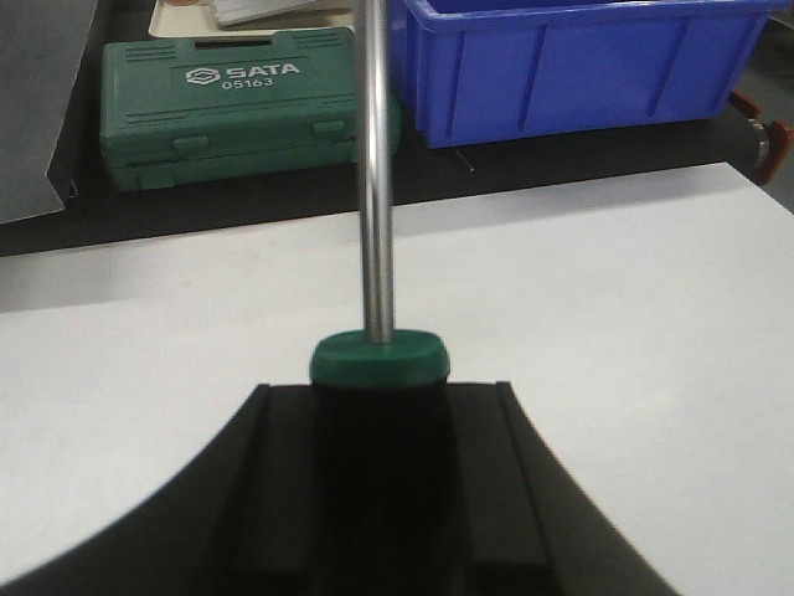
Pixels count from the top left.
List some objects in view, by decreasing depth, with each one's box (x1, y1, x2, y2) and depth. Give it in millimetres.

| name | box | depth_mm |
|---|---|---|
| blue plastic bin | [390, 0, 789, 148] | 720 |
| green tool case | [100, 29, 356, 191] | 691 |

